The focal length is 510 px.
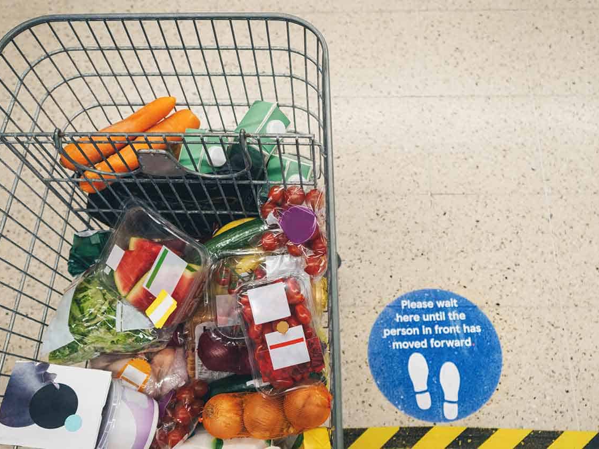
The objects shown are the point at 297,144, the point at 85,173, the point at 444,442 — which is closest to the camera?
the point at 297,144

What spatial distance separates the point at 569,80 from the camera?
2114 mm

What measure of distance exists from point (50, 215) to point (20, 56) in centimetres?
83

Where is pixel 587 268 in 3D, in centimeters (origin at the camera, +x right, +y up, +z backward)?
(104, -16, -183)

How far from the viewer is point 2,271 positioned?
185 centimetres

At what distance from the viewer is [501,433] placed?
1627mm

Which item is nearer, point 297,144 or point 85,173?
point 297,144

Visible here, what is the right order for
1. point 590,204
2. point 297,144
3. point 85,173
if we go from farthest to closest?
point 590,204 → point 85,173 → point 297,144

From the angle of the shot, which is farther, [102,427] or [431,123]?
[431,123]

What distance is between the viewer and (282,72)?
214 cm

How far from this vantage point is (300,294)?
1041 millimetres

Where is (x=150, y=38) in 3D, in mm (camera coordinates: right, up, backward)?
(-640, 801, -2175)

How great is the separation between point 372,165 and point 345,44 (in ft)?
1.94

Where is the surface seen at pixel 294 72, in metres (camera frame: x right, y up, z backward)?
(-0.02, 0.65, -2.16)

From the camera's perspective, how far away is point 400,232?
188cm

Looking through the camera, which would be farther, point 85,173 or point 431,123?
point 431,123

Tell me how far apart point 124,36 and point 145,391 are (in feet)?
5.38

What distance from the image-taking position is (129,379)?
116 cm

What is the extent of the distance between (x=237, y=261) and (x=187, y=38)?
139 cm

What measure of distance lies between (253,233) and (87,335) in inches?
17.2

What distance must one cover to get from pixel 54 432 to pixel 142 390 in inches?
8.6

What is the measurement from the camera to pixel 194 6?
227cm

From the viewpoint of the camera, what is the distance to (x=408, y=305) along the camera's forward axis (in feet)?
5.82
